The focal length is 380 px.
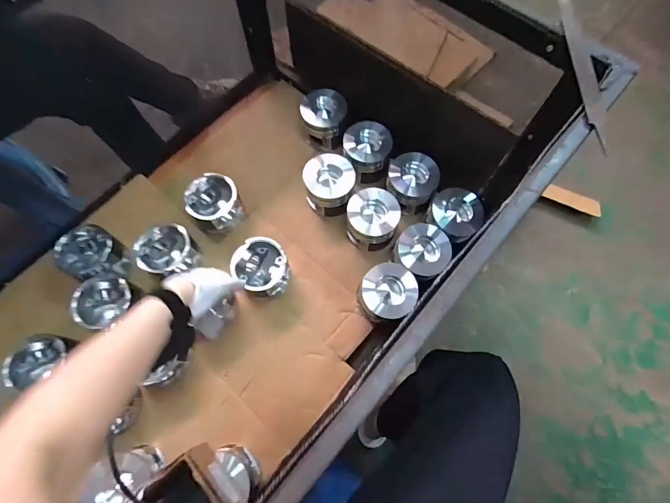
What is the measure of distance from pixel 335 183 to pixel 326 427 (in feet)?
1.998

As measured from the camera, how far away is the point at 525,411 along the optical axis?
39.25 inches

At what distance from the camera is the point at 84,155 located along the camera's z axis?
47.98 inches

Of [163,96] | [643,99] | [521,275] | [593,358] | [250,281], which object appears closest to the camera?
[250,281]

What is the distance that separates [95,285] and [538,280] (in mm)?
1155

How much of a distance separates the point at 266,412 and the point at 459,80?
1158mm

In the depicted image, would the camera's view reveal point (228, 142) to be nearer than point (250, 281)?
No

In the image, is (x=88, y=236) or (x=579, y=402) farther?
(x=579, y=402)

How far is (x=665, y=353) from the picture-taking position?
103.5 cm

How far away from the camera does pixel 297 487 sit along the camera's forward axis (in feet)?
1.038

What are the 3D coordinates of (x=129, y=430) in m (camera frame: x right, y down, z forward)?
(-0.403, 0.352, 0.745)

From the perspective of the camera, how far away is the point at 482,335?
1073 millimetres

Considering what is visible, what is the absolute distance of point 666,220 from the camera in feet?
3.944

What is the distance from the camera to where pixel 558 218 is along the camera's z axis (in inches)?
47.42

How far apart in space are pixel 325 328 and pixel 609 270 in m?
0.847

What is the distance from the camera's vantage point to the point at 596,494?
0.916 m

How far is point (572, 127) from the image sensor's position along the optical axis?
1.466 feet

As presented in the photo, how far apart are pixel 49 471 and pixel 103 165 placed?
1237 millimetres

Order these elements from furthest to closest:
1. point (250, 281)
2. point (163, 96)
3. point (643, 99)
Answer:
point (643, 99) → point (163, 96) → point (250, 281)

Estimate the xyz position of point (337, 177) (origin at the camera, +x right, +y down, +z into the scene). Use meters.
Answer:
(0.006, -0.167, 0.856)

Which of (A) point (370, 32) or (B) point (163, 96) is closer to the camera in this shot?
(B) point (163, 96)

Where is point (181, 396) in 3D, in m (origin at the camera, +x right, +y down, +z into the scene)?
(-0.321, 0.304, 0.795)

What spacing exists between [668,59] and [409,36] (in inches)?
35.10
